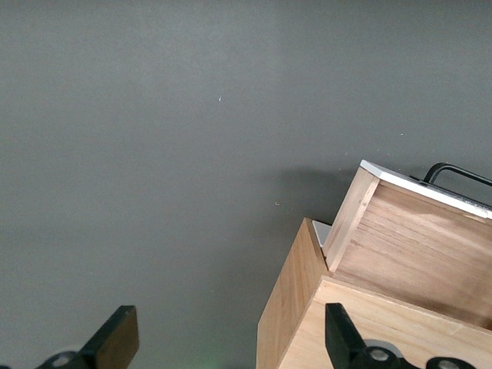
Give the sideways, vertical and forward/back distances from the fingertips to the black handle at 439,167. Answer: 9.5 in to the right, 3.4 in up and 9.5 in forward to get there.
